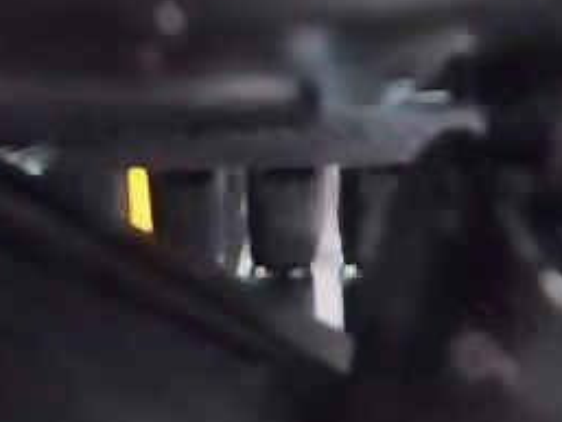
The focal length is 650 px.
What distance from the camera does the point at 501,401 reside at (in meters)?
0.053

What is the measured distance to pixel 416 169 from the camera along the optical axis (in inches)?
2.54

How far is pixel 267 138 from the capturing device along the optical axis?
73 millimetres

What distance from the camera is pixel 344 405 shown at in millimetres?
71

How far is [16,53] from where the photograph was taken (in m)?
0.052

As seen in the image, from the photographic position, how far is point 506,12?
52 millimetres

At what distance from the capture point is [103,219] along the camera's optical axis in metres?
0.081

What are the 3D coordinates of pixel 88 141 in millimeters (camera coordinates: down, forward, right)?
(-7, 65, -19)

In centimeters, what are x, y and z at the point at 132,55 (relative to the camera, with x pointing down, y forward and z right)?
(-1.2, 5.3, -1.2)

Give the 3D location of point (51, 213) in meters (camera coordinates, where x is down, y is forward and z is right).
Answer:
(0.000, 0.079, -0.028)

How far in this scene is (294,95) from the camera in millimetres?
57

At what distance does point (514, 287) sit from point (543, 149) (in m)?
0.012

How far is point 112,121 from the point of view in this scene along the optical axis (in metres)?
0.059

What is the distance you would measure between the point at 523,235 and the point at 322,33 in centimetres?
2.1

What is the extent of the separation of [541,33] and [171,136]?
34 millimetres
